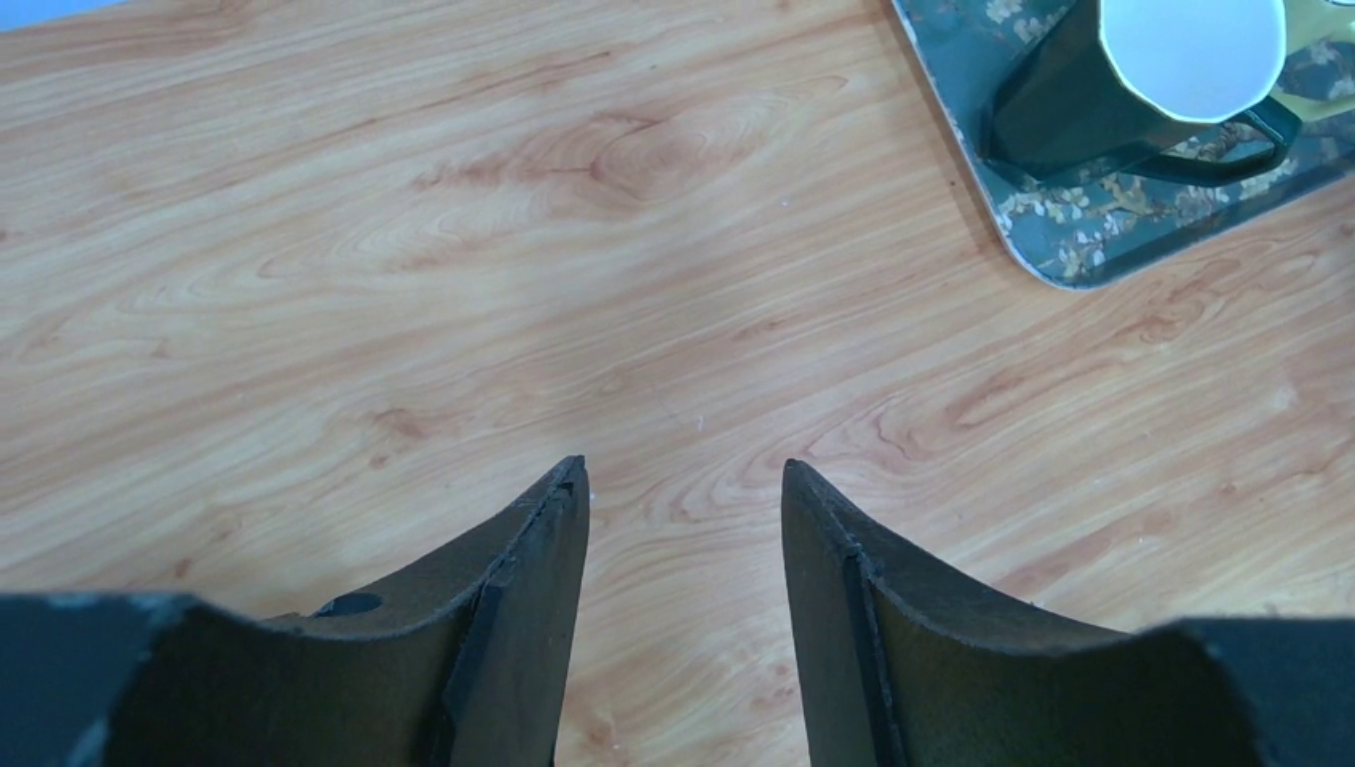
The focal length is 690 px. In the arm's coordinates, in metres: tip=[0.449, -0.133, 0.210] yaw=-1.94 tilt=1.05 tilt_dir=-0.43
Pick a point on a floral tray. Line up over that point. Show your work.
Floral tray: pixel (1088, 232)
Going straight down, the gripper lands at: (640, 484)
Offset right in the image ≈ 0.248 m
Offset up in the image ≈ 0.142 m
Image right, in the arm's axes = (cos(yaw), sin(yaw)) = (cos(-1.94), sin(-1.94)) = (-0.361, -0.933)
Image up, in the arm's axes = (-sin(yaw), cos(yaw)) = (0.933, -0.361)
Move = offset right × image right + offset up × image up = 0.248 × (-0.361, -0.933) + 0.142 × (0.933, -0.361) = (0.043, -0.283) m
Target = tip + move = (0.449, -0.133) + (0.043, -0.283) = (0.492, -0.416) m
Length of the move = √(0.043² + (-0.283)²) = 0.286 m
Lined up to begin with (within 0.02 m)? 0.286 ≥ 0.02, so no
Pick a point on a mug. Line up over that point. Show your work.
Mug: pixel (1144, 71)
Going straight down, the gripper lands at: (640, 484)
Offset right in the image ≈ 0.191 m
Offset up in the image ≈ 0.162 m
Image right, in the arm's axes = (cos(yaw), sin(yaw)) = (cos(-1.94), sin(-1.94)) = (-0.361, -0.933)
Image up, in the arm's axes = (-sin(yaw), cos(yaw)) = (0.933, -0.361)
Move = offset right × image right + offset up × image up = 0.191 × (-0.361, -0.933) + 0.162 × (0.933, -0.361) = (0.082, -0.237) m
Target = tip + move = (0.449, -0.133) + (0.082, -0.237) = (0.531, -0.370) m
Length of the move = √(0.082² + (-0.237)²) = 0.251 m
Lined up to begin with (within 0.02 m)? 0.251 ≥ 0.02, so no
